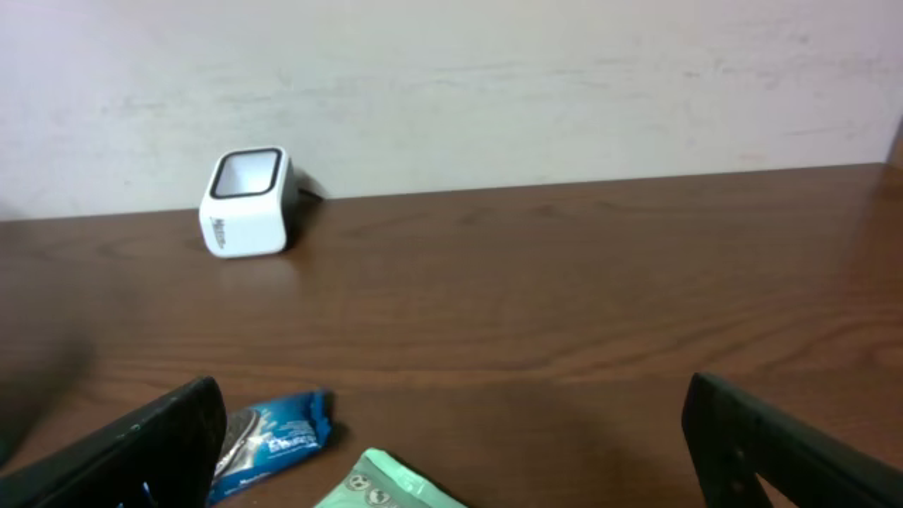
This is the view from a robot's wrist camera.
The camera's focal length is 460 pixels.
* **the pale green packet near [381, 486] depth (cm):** 24.5
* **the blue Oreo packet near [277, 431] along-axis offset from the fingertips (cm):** 12.6
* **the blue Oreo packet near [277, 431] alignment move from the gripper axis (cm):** left by 10.0, then down by 13.4
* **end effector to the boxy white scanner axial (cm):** 38.6
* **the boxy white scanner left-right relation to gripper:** left
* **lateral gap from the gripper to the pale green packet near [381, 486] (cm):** left by 3.6
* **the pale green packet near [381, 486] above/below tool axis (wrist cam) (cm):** down by 14.5
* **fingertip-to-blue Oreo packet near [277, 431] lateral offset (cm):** left by 10.0
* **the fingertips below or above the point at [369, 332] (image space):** below
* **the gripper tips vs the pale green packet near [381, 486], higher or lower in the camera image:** higher
